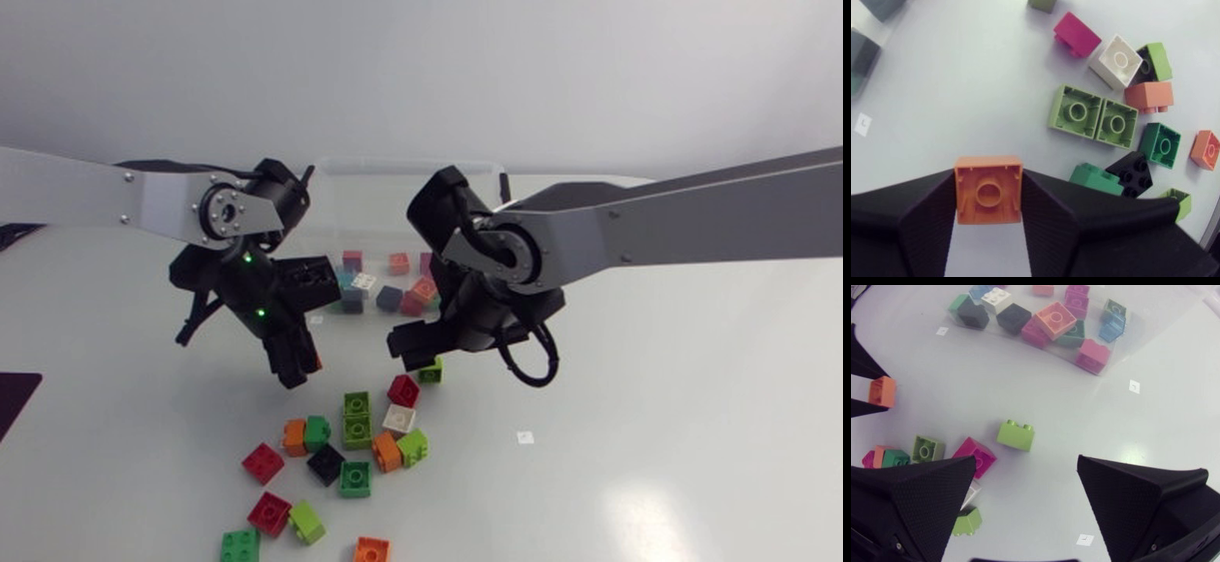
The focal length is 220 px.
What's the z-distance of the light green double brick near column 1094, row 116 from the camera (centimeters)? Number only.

15.6

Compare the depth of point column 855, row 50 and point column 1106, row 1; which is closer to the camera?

point column 855, row 50

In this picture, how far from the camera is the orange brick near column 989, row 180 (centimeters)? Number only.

9.5

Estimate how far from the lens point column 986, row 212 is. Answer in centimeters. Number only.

9.8

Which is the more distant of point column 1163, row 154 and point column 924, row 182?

point column 1163, row 154

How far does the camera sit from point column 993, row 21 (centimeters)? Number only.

16.1

